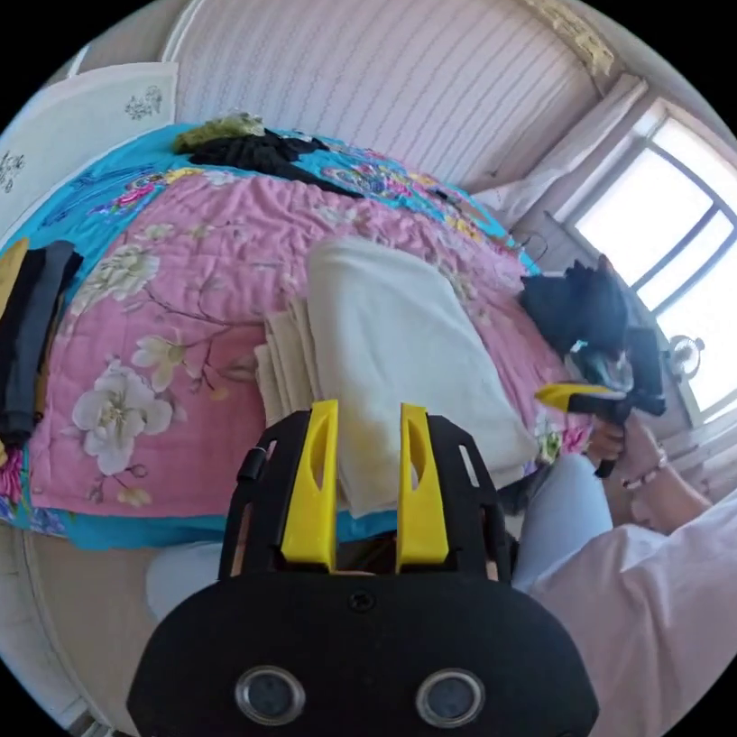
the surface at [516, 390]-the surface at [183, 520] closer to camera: the surface at [183, 520]
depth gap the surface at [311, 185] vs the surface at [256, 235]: 30.8 centimeters
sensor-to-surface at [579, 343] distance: 88.2 centimeters
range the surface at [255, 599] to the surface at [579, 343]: 127.7 centimeters
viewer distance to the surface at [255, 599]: 3.8 centimeters
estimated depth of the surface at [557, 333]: 87.0 centimeters
